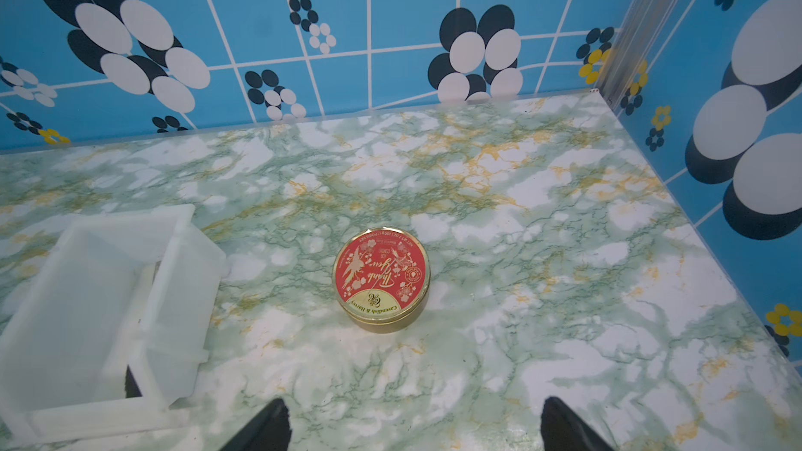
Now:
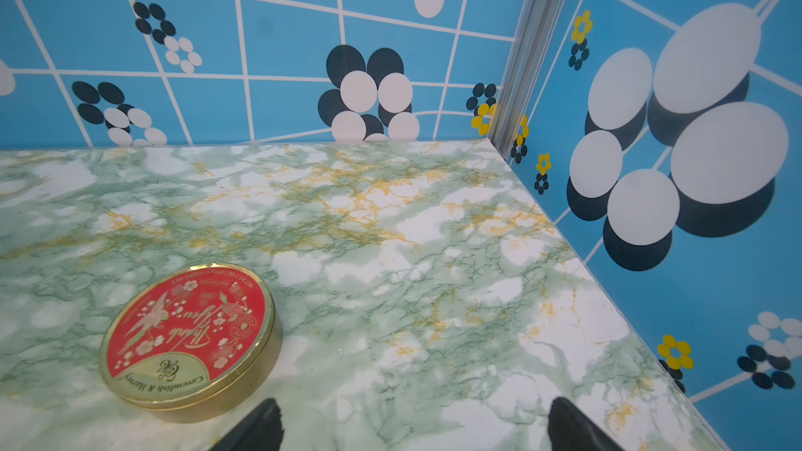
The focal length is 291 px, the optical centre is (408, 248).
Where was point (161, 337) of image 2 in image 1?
[364, 278]
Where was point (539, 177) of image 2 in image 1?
[653, 132]
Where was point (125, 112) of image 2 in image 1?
[278, 93]
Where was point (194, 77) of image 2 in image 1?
[329, 57]
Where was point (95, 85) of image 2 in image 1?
[260, 73]
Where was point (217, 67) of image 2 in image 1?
[347, 45]
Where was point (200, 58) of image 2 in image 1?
[335, 39]
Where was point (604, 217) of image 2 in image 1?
[729, 181]
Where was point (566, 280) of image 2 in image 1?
[674, 246]
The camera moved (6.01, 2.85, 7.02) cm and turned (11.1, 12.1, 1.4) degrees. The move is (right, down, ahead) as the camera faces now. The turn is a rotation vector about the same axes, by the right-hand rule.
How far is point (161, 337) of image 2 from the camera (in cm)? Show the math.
Same point in image 1: (364, 278)
Lens distortion: small
Corrected for the turn = (364, 278) rotated by (-11.1, -12.1, -1.4) degrees = (296, 343)
Disparity in x = 296 - 161 = 135 px
Pixels from centre = 296 - 408 = -112 px
Depth = (focal length · move right - pixels from centre · move ahead) / disparity = (291 · 6.01 - (-112) · 7.02) / 135 = (1748.91 - (-786.24)) / 135 = 2535.15 / 135 = 18.8 cm
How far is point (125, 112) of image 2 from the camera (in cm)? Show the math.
Same point in image 1: (278, 93)
Lens distortion: small, but non-square pixels can throw off triangulation
Estimated depth ≈ 38.4 cm
